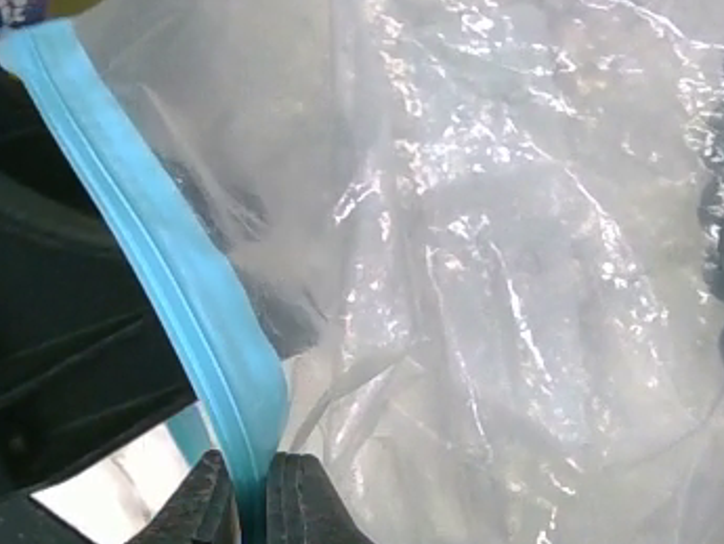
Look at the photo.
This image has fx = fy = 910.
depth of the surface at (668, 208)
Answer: Approximately 0.254 m.
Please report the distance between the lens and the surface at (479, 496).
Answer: Approximately 0.286 m.
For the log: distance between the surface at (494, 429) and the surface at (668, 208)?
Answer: Approximately 0.082 m.
